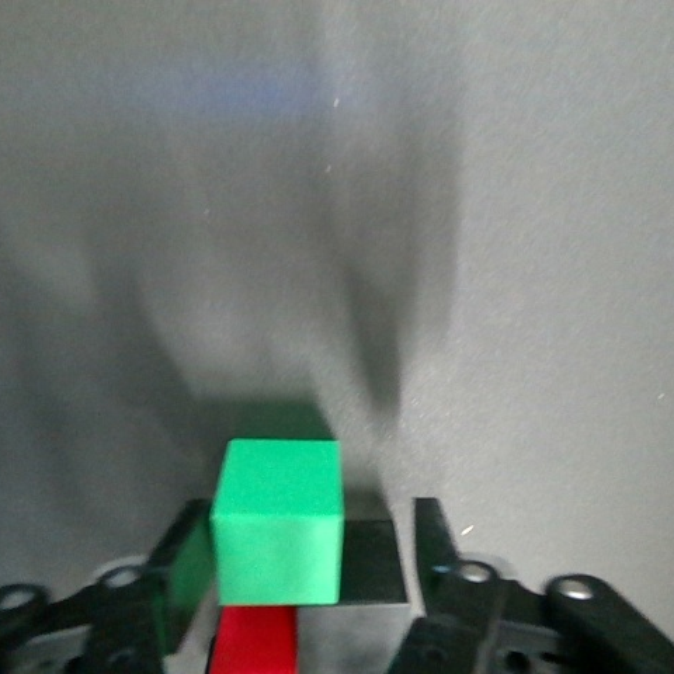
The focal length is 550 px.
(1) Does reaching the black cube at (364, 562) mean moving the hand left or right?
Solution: From what I can see, right.
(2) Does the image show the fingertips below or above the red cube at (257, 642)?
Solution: The fingertips appear above the red cube at (257, 642) in the image.
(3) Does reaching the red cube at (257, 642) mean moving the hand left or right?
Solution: From what I can see, left.
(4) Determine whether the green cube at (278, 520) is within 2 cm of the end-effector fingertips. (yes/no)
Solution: No
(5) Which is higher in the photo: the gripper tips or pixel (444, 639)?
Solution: In the photo, the gripper tips appear higher than pixel (444, 639).
